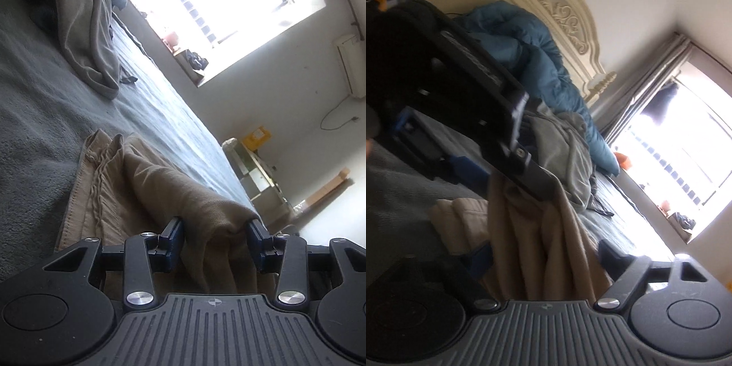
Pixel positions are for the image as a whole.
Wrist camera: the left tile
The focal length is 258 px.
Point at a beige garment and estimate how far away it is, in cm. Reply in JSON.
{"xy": [153, 185], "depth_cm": 17.8}
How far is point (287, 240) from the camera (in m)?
0.10
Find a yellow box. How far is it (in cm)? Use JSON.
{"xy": [258, 134], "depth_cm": 244.1}
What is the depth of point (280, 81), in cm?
236.5
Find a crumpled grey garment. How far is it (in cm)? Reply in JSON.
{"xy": [88, 24], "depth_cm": 41.3}
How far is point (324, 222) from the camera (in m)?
2.01
